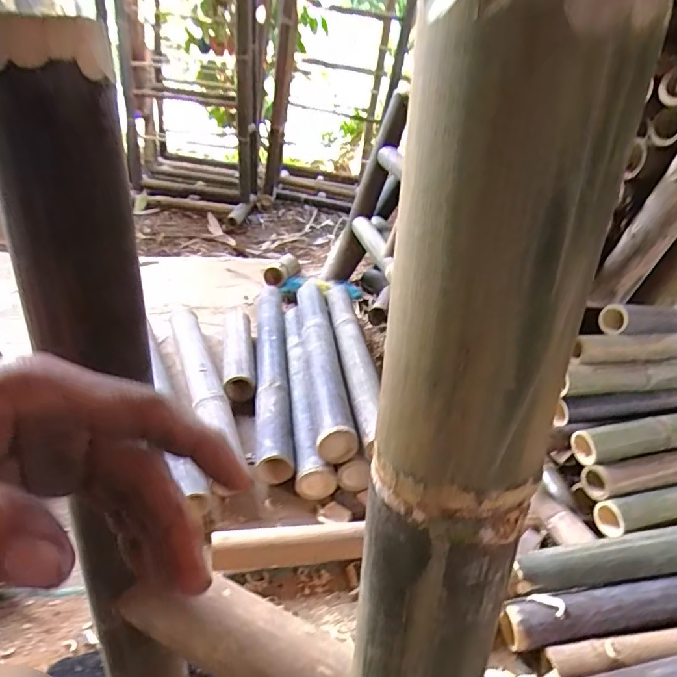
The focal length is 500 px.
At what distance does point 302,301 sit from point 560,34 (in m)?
1.211

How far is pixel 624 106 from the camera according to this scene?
123 mm

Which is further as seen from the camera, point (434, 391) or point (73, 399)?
point (73, 399)

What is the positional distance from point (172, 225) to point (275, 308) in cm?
136.9

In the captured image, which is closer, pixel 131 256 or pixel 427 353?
pixel 427 353

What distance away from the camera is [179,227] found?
2438mm

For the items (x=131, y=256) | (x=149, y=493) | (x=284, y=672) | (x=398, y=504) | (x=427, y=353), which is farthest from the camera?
(x=284, y=672)

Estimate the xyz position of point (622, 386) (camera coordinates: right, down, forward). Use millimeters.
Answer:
(541, 92, 944)

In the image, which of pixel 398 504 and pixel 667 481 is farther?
pixel 667 481

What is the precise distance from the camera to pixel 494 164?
13.0 centimetres

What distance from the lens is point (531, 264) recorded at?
135 mm

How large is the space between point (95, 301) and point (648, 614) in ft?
2.684

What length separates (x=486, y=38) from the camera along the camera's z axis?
11.9cm

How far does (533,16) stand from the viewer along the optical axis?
0.112 metres

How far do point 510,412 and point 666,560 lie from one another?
2.569ft

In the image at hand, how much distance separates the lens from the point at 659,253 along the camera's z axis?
106.5 cm

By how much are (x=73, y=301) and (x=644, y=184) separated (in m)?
1.121

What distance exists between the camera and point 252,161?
260.4 cm

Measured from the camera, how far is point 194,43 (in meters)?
2.482

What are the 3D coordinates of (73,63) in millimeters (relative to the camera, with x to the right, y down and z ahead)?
(-116, -121, 217)

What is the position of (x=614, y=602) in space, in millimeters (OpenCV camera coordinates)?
(389, 372, 699)

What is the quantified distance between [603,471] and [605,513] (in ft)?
0.229

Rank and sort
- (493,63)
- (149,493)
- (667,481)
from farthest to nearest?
(667,481) → (149,493) → (493,63)
